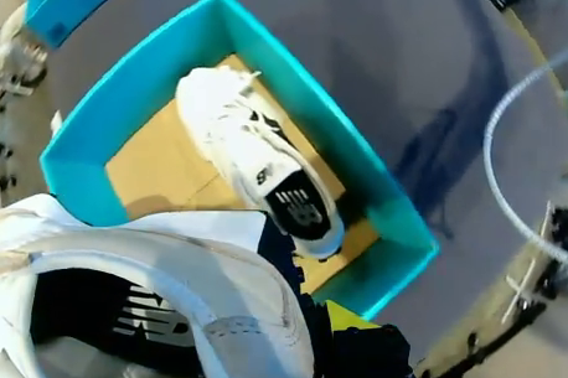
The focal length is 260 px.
1. Pulling the shoebox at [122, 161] to centre it in the picture: is the leading edge its right or left side?
Options: left | right
right
2. Viewing this photo upside down, on which side of the shoe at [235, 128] does the shoebox appear: right or left?
Options: left | right
right
3. Rotating the picture 90 degrees counterclockwise, which would sit farther right, the shoe or the black insole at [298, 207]?
Options: the black insole | the shoe
the black insole
